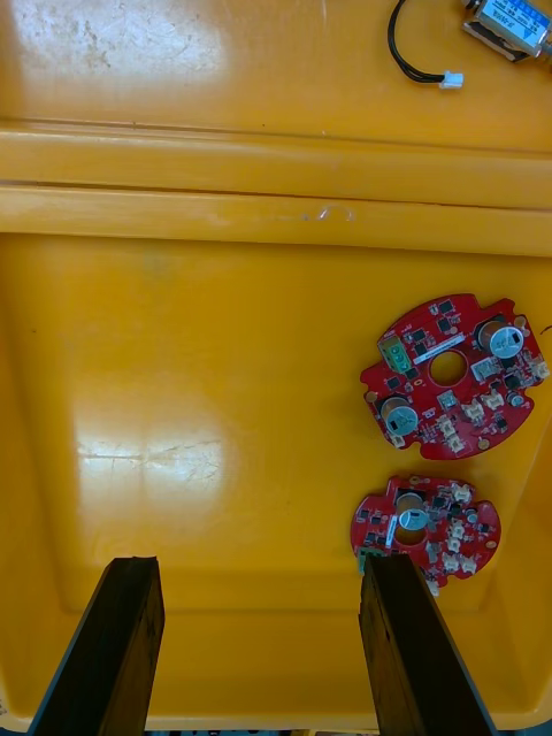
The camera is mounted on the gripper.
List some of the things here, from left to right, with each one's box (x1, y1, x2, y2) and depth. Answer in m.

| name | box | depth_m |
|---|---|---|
| yellow plastic bin | [0, 0, 552, 730] | 0.148 |
| red circuit board | [351, 476, 501, 595] | 0.275 |
| red circuit board | [361, 294, 550, 460] | 0.241 |
| black cable | [388, 0, 445, 84] | 0.184 |

